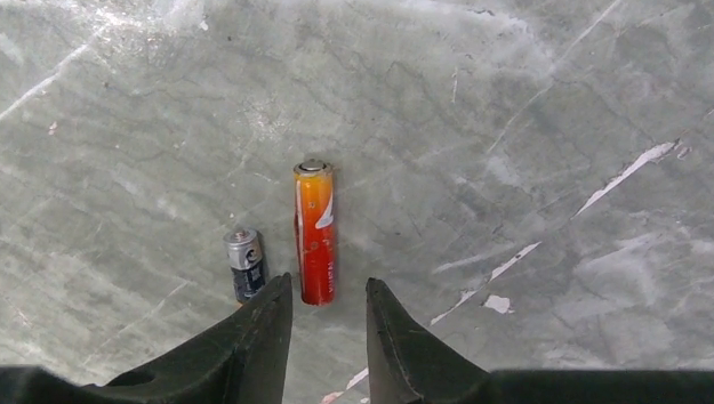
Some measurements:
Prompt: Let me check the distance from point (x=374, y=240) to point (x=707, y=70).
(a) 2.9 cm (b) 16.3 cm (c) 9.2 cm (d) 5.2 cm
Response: (c) 9.2 cm

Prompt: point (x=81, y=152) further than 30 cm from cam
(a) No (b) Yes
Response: (a) No

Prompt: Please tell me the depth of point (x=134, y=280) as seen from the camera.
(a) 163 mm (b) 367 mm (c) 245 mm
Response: (a) 163 mm

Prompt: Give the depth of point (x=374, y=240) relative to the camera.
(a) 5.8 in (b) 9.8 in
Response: (a) 5.8 in

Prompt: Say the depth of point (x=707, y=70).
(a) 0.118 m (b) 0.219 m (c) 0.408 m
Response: (a) 0.118 m

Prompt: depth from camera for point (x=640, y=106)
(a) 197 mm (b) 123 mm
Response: (b) 123 mm

